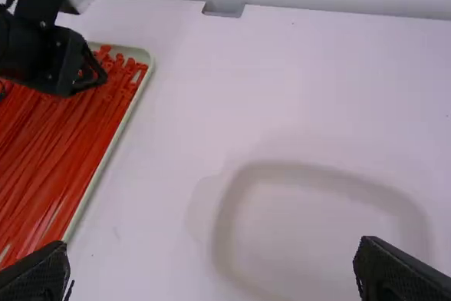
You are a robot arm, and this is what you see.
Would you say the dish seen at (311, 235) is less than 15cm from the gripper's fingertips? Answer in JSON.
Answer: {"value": false}
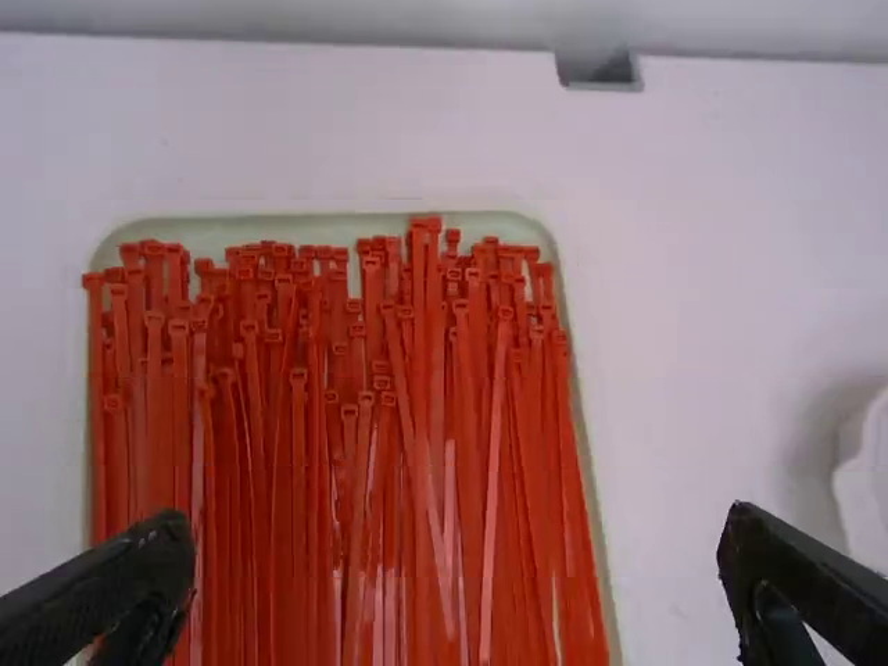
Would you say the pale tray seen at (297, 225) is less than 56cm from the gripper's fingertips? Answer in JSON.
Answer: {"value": true}
